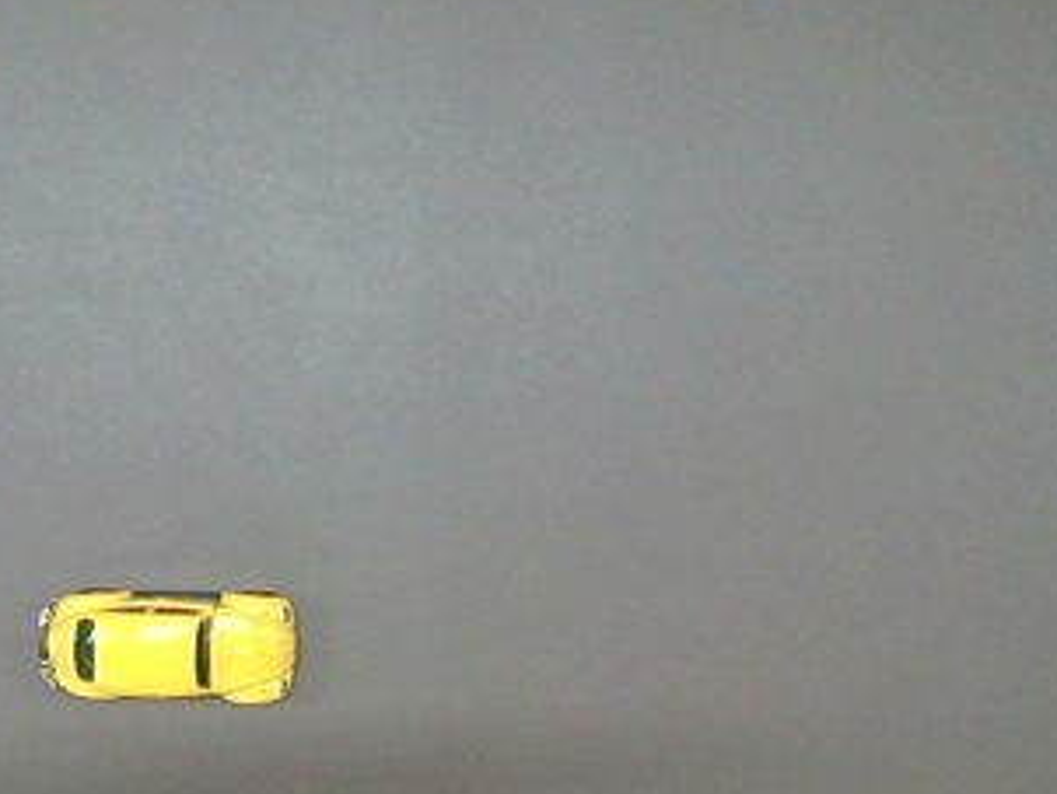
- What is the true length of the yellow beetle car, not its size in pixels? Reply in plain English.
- In the real world, the longest dimension of the yellow beetle car is about 109 mm.
